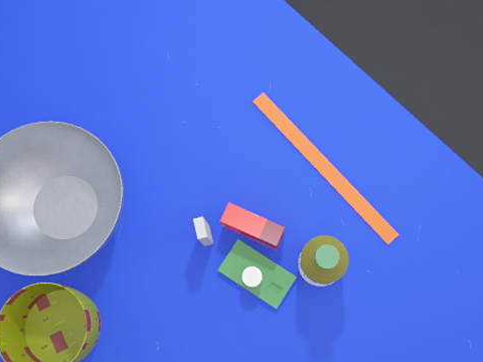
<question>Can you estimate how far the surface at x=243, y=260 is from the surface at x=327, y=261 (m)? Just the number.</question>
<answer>0.163</answer>
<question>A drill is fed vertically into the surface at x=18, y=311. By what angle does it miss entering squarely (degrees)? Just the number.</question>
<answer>85</answer>
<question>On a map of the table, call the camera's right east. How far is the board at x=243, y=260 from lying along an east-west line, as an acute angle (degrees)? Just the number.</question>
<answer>33</answer>
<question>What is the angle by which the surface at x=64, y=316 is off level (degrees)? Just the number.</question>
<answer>0</answer>
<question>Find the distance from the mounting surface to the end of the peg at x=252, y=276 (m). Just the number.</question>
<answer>0.029</answer>
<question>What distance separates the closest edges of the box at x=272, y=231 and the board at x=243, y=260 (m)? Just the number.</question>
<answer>0.009</answer>
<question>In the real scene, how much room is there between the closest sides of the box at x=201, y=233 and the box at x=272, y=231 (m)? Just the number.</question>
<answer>0.019</answer>
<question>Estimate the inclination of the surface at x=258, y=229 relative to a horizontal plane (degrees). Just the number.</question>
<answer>0</answer>
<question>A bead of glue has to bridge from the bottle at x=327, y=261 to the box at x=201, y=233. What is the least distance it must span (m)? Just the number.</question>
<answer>0.126</answer>
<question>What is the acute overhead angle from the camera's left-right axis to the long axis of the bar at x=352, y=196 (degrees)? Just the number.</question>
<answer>49</answer>
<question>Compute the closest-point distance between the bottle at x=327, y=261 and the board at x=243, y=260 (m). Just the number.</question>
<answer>0.006</answer>
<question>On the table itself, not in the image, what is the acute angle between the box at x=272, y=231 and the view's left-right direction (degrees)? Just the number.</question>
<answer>25</answer>
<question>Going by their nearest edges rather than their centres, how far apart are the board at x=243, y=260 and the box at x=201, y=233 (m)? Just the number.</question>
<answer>0.027</answer>
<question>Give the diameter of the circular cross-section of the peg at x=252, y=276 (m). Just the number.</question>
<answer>0.027</answer>
